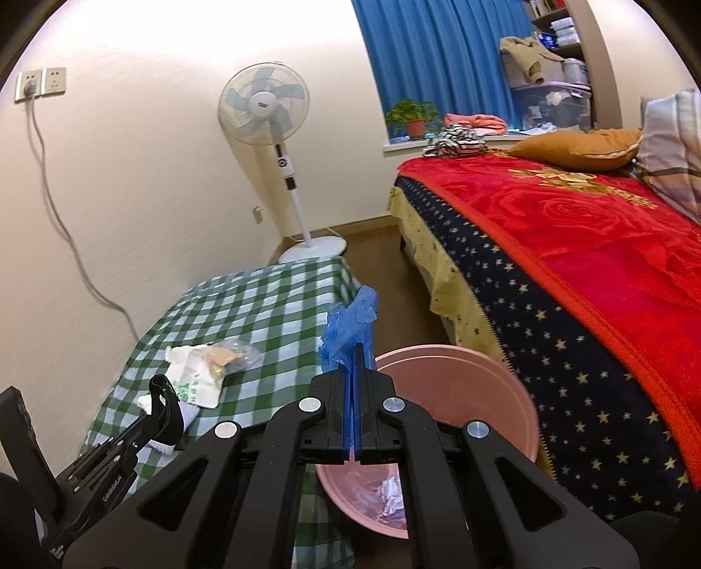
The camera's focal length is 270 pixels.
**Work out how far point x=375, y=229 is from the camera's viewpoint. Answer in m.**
Its depth is about 1.689 m.

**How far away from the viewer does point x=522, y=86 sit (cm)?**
Roughly 137.6 cm from the viewpoint.

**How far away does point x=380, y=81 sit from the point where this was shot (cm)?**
The depth is 164.1 cm.

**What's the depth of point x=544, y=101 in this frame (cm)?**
125.6 cm, roughly.

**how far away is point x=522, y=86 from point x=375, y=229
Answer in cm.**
Best guess: 179.3 cm.

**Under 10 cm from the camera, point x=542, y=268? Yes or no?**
no

